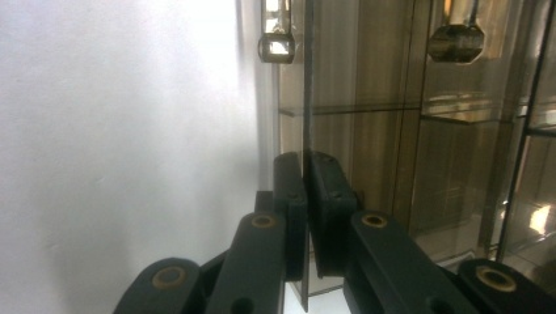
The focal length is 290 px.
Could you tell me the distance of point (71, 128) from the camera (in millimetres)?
97

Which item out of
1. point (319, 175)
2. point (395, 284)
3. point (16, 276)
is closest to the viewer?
point (395, 284)

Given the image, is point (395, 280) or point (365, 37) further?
point (365, 37)

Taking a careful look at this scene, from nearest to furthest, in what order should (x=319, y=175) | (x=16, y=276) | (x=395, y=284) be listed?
(x=395, y=284) → (x=319, y=175) → (x=16, y=276)

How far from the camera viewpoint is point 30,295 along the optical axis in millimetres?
107

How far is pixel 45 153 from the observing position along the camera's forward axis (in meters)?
0.097

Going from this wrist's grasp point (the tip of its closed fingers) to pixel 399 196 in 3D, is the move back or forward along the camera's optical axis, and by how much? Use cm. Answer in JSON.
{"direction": "forward", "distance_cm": 4.1}

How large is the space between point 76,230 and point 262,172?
0.248ft

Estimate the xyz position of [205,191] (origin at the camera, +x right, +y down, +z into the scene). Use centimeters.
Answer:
(-3.1, 1.5, 12.1)

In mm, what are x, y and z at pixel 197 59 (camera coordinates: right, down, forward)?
(-30, -36, 106)

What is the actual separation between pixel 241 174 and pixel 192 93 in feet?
0.131

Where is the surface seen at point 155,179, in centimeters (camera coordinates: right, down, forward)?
(-4.8, 0.9, 11.2)

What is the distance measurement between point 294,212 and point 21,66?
3.77 inches

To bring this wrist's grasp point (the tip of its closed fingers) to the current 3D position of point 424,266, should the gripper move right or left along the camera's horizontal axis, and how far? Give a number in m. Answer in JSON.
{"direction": "right", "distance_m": 0.019}

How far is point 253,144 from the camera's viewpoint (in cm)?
12.3

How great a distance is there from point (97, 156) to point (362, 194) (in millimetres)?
116

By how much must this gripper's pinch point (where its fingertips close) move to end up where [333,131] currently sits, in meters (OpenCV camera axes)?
(0.015, -0.018, 0.011)

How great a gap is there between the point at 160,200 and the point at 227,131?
0.039m

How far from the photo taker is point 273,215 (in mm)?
70

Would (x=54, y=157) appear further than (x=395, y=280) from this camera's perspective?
Yes

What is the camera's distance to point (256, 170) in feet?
0.417

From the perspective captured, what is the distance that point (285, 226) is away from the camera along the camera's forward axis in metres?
0.066

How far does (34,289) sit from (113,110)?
0.075 metres

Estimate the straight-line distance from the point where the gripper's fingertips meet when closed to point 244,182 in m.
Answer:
0.028

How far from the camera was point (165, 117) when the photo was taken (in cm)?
10.7

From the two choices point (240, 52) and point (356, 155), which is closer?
point (240, 52)

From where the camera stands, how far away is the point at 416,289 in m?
0.049
